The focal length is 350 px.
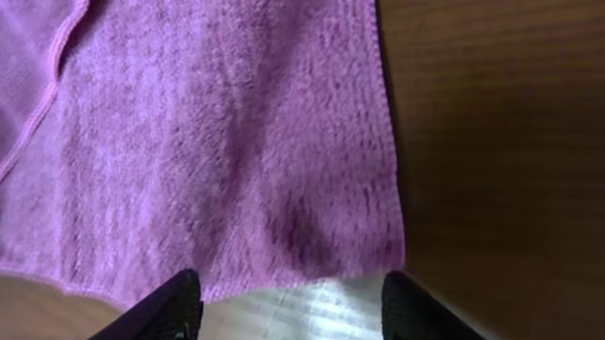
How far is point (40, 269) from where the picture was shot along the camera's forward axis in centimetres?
18.3

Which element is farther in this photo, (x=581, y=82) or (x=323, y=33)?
(x=323, y=33)

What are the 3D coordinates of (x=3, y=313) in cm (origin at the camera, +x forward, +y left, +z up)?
(20.7, 18.5, -8.9)

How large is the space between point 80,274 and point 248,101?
0.417 feet

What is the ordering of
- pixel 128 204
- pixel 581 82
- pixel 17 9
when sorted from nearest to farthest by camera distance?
pixel 581 82 → pixel 128 204 → pixel 17 9

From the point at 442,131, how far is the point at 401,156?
1.3 centimetres

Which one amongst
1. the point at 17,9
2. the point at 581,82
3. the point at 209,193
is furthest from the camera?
the point at 17,9

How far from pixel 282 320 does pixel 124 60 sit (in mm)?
128

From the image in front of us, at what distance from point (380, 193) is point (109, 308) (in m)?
0.142

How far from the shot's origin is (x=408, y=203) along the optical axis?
105mm

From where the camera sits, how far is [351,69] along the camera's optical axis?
4.34 inches

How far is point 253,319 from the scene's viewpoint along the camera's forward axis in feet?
0.420

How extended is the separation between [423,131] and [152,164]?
0.349 feet

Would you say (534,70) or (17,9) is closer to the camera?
(534,70)

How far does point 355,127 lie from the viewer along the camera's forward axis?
11.0 centimetres

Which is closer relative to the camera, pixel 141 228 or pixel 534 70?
pixel 534 70

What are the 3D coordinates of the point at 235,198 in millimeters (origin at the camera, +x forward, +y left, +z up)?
(129, 25, -11)

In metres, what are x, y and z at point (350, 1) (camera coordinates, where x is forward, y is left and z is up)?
(0.109, -0.015, 0.053)

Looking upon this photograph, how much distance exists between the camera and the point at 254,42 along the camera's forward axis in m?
0.121

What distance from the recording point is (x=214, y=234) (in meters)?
0.132

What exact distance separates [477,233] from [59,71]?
0.199m

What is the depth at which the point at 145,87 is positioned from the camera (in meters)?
0.146

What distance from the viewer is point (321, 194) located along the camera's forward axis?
11.5 cm
